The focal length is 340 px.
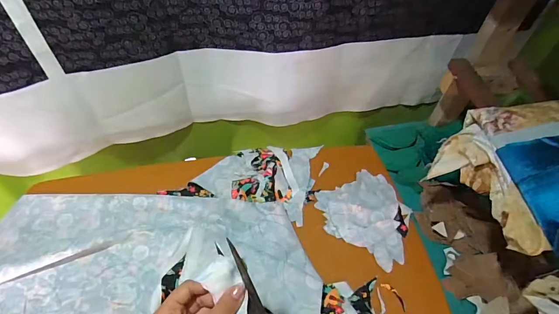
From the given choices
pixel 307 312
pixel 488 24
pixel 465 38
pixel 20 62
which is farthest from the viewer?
pixel 465 38

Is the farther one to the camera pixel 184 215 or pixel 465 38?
pixel 465 38

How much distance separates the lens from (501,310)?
2.212ft

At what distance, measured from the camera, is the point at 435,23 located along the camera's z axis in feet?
2.605

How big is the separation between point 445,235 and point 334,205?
0.917 feet

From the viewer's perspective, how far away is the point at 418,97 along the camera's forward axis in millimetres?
1005

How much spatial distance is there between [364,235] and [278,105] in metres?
0.389

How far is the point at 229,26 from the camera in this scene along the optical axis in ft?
2.308

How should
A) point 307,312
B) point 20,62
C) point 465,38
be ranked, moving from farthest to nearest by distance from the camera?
point 465,38, point 20,62, point 307,312

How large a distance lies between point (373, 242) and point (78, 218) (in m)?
0.550

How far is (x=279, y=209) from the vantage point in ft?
2.101

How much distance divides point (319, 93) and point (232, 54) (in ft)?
0.773

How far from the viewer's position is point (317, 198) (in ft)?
2.310

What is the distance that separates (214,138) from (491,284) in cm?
82.0

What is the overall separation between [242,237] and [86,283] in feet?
0.880

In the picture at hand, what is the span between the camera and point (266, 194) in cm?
69.3

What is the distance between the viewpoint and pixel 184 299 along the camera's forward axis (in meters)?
0.334

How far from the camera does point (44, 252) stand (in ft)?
1.886

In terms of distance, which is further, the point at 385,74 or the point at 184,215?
the point at 385,74

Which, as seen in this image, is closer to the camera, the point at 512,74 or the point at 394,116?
the point at 512,74

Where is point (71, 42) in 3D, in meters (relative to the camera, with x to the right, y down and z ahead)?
(-0.378, -0.209, 0.627)

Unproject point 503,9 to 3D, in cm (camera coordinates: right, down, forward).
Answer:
(45.1, -29.8, 69.5)

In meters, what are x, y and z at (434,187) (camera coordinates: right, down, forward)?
(0.369, 0.072, 0.821)
